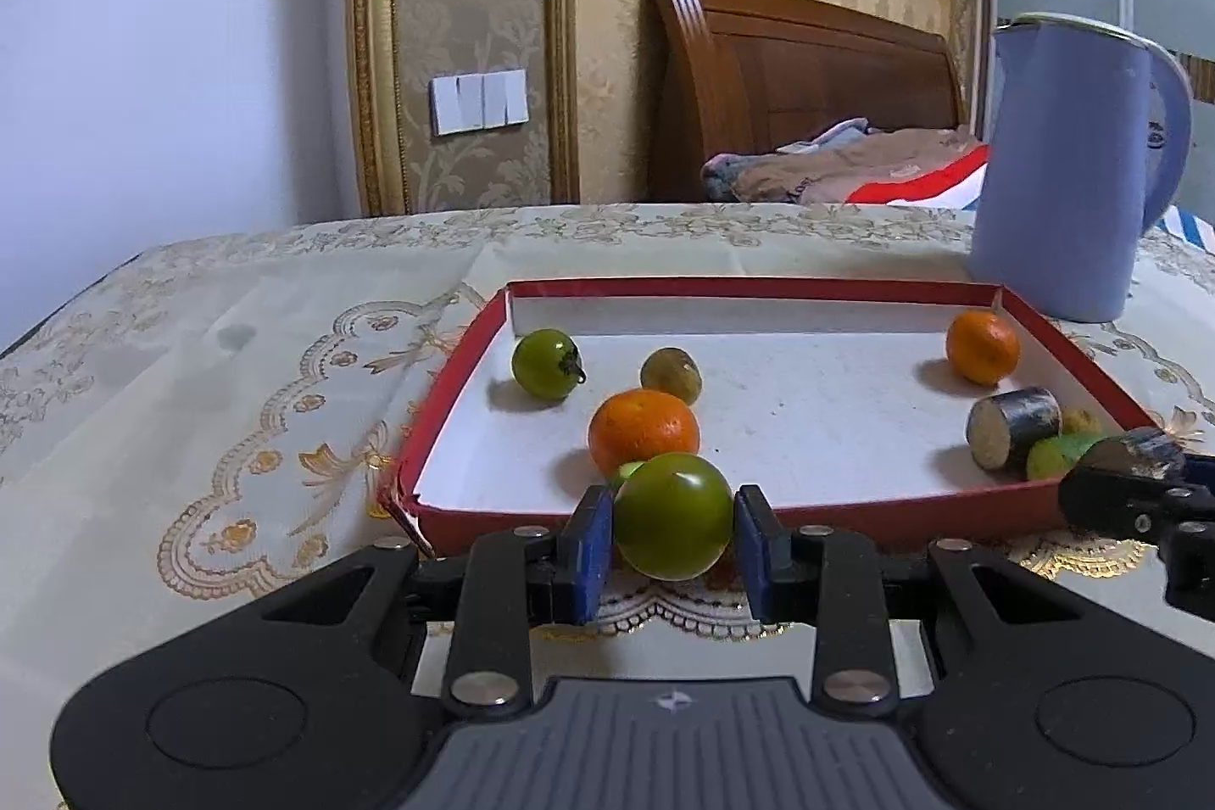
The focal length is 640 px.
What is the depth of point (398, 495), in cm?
19.8
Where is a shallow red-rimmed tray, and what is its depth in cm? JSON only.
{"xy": [831, 399], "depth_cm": 31.4}
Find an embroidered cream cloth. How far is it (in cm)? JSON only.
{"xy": [200, 426], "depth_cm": 27.5}
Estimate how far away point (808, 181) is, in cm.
112.0
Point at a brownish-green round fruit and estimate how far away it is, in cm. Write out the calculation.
Position in the image: (676, 510)
Edge pixels: (672, 453), (672, 580)
Size in pixels = 580 − 453 = 127 px
Real size ≈ 3.2 cm
Distance = focal length × real size / size in pixels = 640 × 3.2 / 127 = 16.1 cm
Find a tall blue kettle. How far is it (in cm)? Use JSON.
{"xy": [1076, 184], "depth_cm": 39.1}
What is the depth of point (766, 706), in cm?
5.7
